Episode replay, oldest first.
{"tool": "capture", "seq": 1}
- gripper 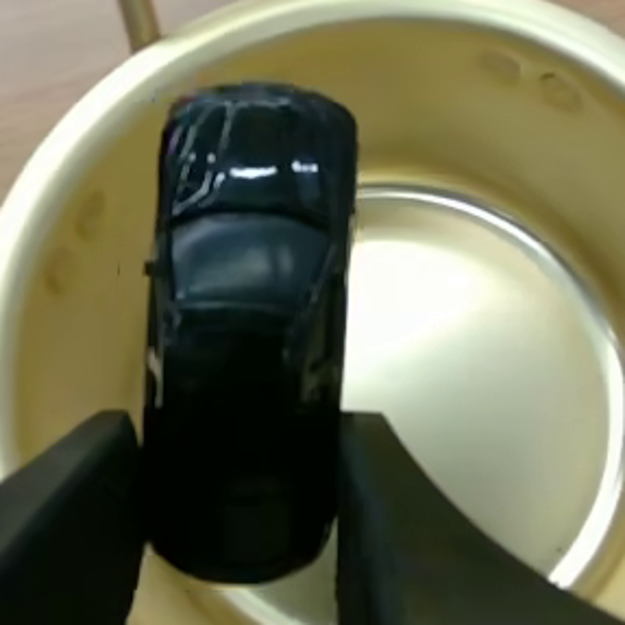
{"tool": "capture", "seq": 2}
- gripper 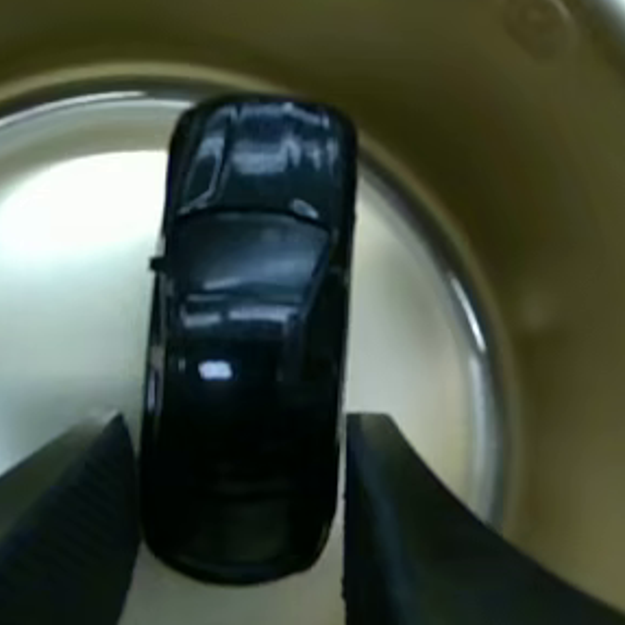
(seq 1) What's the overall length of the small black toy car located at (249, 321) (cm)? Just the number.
6.7
